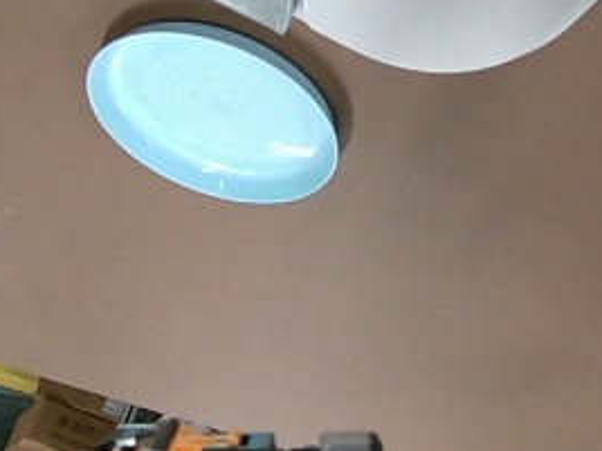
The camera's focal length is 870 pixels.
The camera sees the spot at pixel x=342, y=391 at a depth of 1073 mm.
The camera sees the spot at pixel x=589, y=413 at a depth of 952 mm.
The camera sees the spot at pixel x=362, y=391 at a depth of 1058 mm.
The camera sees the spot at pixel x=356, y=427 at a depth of 1175 mm.
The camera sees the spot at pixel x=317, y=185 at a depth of 671 mm.
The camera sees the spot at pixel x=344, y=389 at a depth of 1073 mm.
